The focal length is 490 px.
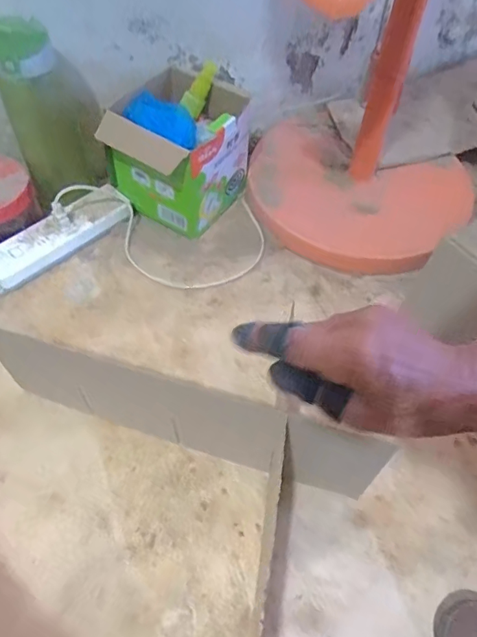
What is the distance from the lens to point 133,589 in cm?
41.1

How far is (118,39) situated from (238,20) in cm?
16.3

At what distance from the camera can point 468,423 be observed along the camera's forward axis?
26.7 cm

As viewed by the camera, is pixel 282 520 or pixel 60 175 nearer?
pixel 282 520

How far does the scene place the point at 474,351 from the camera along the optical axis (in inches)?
11.39

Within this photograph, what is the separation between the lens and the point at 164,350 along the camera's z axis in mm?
553

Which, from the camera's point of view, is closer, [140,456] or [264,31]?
[140,456]

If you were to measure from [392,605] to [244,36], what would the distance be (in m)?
0.69

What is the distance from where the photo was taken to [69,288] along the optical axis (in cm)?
60.2

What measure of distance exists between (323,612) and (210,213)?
1.525ft

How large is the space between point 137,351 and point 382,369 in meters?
0.35

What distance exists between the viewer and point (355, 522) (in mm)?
446

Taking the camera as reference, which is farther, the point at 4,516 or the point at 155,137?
the point at 155,137

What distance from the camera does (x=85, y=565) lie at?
41.9cm

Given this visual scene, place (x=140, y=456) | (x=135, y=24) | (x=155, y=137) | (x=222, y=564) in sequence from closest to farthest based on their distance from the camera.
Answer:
(x=222, y=564) → (x=140, y=456) → (x=155, y=137) → (x=135, y=24)

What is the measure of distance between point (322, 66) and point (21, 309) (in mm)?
547

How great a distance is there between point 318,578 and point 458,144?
0.70m

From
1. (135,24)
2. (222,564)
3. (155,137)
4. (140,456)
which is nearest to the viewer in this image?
(222,564)

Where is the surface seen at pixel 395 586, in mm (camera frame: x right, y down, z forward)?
(133, 227, 418)

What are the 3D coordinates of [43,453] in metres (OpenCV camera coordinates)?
(-0.192, 0.132, 0.483)

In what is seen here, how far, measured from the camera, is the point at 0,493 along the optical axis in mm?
458

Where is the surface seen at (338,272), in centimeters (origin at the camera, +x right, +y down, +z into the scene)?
(12.8, -5.8, 62.8)

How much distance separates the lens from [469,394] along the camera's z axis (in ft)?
0.87
